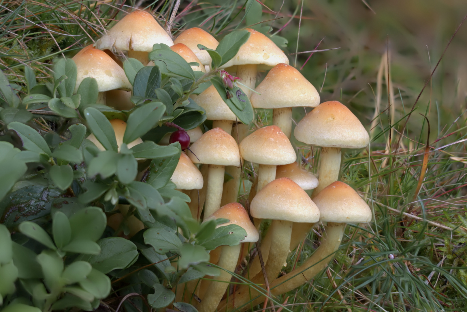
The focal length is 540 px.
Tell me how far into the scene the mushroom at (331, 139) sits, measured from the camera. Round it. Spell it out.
twenty-six centimetres
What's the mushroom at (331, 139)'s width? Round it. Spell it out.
four centimetres
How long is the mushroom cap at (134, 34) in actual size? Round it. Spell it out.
three centimetres
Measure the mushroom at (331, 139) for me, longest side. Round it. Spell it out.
eight centimetres
